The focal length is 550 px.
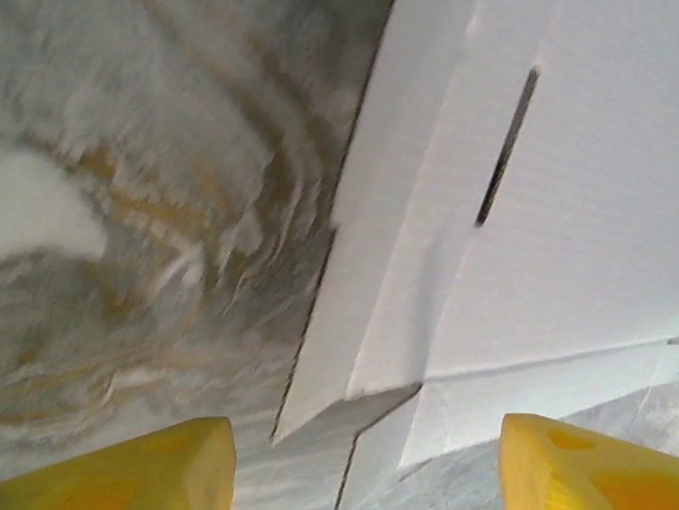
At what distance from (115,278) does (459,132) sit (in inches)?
3.09

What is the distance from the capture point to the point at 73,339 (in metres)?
0.092

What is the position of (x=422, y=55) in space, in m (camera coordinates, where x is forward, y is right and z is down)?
(0.107, 0.016, -0.039)

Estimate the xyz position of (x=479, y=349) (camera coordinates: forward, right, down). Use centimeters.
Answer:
(17.1, 4.4, 2.9)

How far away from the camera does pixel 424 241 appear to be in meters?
0.130

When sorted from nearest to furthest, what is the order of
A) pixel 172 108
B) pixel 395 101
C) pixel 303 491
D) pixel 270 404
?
pixel 172 108 → pixel 395 101 → pixel 270 404 → pixel 303 491

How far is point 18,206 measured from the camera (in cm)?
7.8

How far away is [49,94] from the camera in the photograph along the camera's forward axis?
2.91 inches

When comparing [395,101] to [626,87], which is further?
[626,87]

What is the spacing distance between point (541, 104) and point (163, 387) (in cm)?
11.1

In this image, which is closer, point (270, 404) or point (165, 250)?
point (165, 250)

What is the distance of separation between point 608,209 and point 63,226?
16.8 centimetres

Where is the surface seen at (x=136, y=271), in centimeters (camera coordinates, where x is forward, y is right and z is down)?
(9.3, -3.4, 0.3)

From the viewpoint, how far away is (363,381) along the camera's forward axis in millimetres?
131

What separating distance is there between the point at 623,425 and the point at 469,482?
0.149m

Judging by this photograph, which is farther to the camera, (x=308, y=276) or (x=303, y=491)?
(x=303, y=491)

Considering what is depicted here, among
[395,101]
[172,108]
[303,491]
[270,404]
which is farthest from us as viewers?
[303,491]

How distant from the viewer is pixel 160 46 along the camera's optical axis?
0.260ft

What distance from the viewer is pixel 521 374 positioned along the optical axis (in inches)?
7.58

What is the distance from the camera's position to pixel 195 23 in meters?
0.081

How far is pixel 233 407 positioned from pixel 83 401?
1.26 inches

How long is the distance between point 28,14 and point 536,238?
0.140 m

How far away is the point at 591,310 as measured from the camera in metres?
0.212
